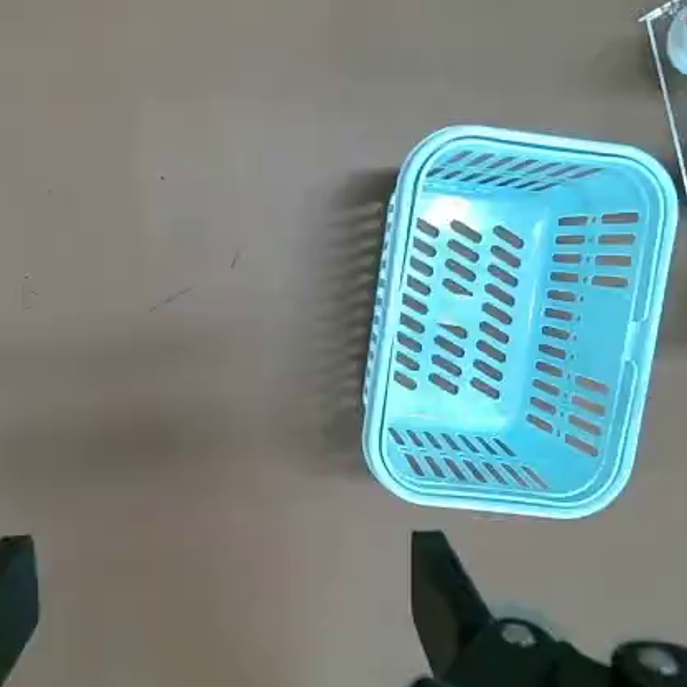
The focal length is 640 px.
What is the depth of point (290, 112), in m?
0.582
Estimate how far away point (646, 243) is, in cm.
45.9
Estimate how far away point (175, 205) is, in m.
0.587
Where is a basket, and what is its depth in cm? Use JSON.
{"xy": [518, 336], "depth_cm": 60.2}
